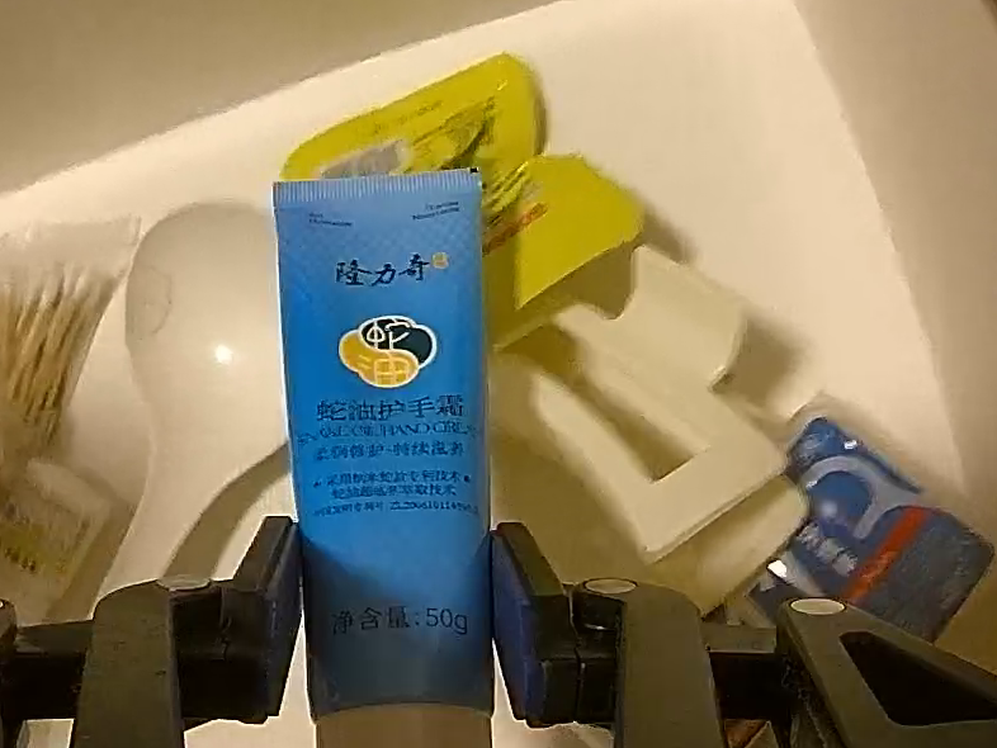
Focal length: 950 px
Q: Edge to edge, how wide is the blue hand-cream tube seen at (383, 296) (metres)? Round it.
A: Around 0.03 metres, I'd say.
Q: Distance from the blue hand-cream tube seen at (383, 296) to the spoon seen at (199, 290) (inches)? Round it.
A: Approximately 5 inches.
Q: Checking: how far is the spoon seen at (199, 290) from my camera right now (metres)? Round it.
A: The depth is 0.25 metres.
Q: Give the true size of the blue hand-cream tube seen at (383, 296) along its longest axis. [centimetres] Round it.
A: Roughly 7 centimetres at its longest.
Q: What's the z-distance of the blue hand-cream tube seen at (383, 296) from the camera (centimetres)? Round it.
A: That's 13 centimetres.
